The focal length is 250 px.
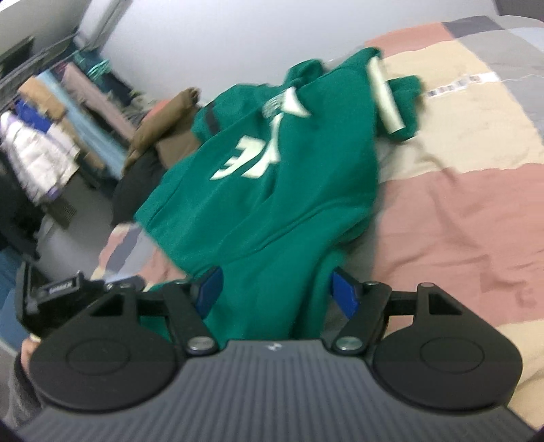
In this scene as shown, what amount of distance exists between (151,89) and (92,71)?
2.340 feet

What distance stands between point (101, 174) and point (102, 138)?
0.862ft

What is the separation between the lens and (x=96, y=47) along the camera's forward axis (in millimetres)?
1531

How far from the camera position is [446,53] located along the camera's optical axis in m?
0.399

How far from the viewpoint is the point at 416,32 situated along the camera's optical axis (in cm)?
48.9

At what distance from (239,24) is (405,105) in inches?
65.77

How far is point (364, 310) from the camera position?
74mm

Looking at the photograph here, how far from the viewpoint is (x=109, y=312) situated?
0.227 ft

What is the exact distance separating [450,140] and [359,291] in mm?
324

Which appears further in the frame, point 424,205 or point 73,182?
point 73,182

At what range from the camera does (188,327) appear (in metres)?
0.063

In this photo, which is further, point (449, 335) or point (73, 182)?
point (73, 182)

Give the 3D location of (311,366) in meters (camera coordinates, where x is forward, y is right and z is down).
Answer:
(0.049, 0.008, 0.035)

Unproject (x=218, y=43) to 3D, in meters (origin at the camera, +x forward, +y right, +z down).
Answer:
(1.547, -0.438, -1.274)

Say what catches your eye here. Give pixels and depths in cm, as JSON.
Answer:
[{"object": "patchwork bedspread", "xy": [458, 211], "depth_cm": 22.4}]

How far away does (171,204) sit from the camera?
0.438 metres

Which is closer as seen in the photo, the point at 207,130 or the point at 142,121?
the point at 207,130

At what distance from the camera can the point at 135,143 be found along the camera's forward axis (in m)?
0.750
